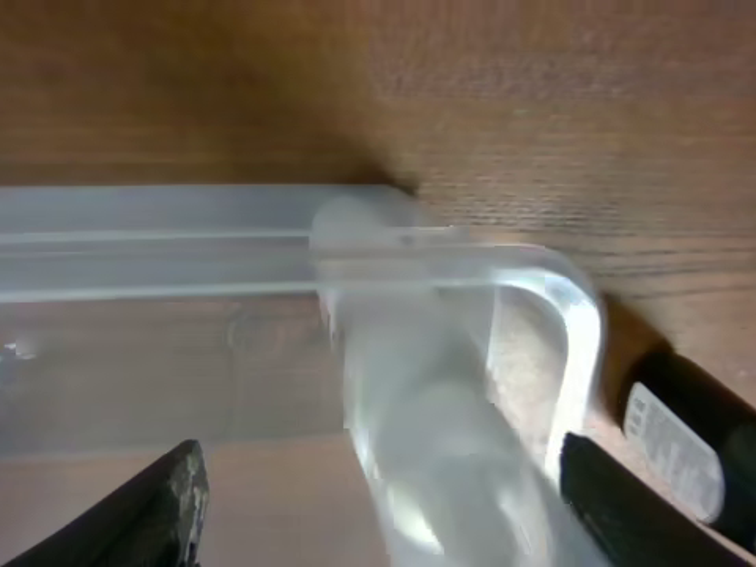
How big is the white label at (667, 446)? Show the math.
True size ≈ 5.4 cm
Edges: (627, 406), (723, 502)
Size in pixels = √((723 − 627)² + (502 − 406)²) = 136 px
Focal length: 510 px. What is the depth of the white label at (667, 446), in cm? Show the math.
Distance from the camera = focal length × true size / size in pixels = 510 × 5.4 / 136 = 20.2 cm
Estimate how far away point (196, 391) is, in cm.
20.9
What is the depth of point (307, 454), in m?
0.231
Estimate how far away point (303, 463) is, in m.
0.233
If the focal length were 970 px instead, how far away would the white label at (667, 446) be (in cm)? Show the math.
Distance from the camera = focal length × true size / size in pixels = 970 × 5.4 / 136 = 38.5 cm
